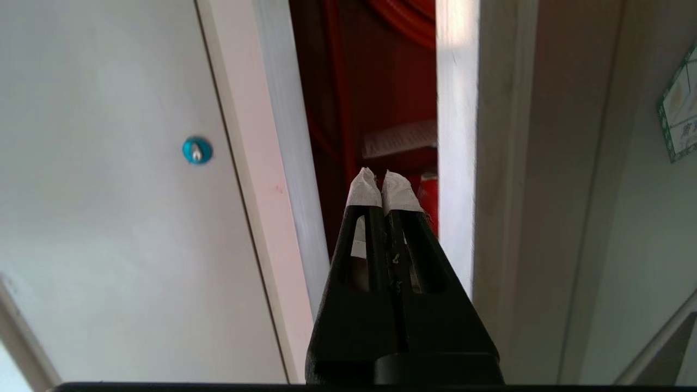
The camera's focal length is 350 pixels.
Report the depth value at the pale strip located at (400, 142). approximately 0.480 metres
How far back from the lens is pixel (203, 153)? approximately 0.619 metres
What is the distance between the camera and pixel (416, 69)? approximately 0.544 metres
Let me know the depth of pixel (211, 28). approximately 0.546 metres
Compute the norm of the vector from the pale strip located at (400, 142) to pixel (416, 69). approximately 0.145 metres
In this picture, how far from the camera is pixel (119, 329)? approximately 0.725 metres
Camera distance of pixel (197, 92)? approximately 0.584 metres
